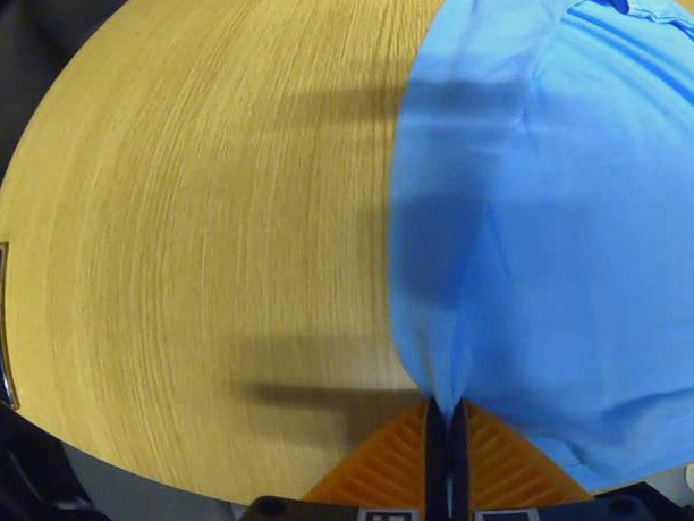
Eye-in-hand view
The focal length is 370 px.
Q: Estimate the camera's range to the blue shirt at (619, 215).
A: about 5.3 in
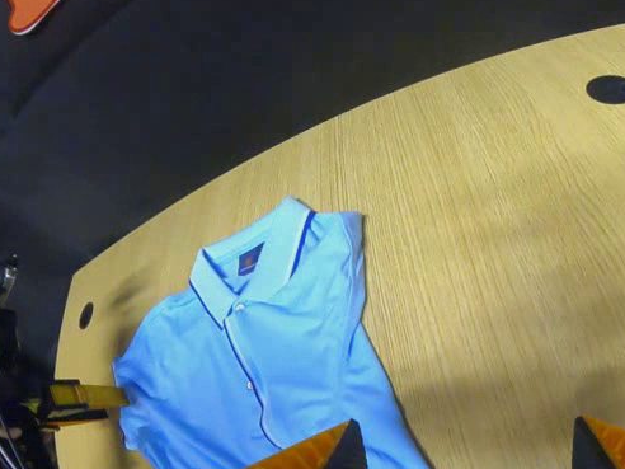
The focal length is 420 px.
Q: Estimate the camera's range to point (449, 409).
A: about 8.4 in
